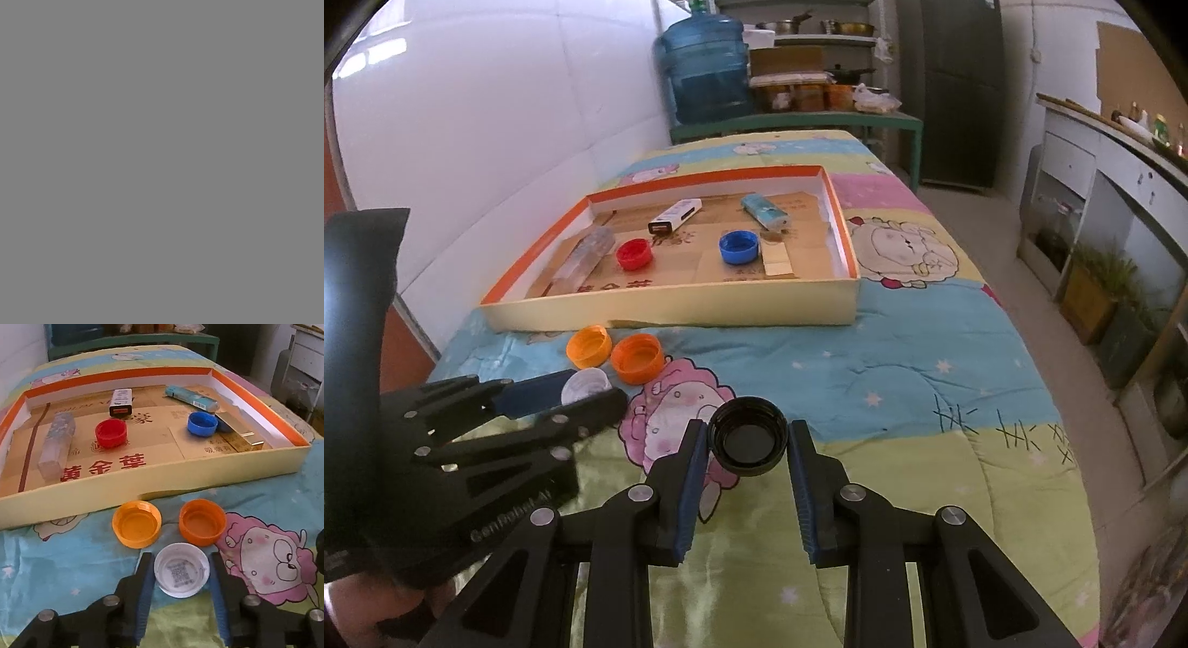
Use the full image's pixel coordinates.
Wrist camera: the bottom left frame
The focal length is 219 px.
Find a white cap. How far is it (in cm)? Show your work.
Position in the image: (181, 574)
Edge pixels: (181, 542), (181, 598)
Size in pixels = 598 − 542 = 56 px
True size ≈ 3.2 cm
Distance = focal length × true size / size in pixels = 219 × 3.2 / 56 = 12.5 cm
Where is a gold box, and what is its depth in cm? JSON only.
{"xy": [242, 430], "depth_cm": 20.1}
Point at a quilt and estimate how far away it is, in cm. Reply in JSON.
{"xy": [310, 495], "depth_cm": 18.0}
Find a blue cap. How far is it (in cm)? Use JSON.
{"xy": [202, 422], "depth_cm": 22.2}
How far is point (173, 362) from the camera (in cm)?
42.7
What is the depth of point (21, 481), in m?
0.156
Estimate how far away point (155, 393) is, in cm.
28.3
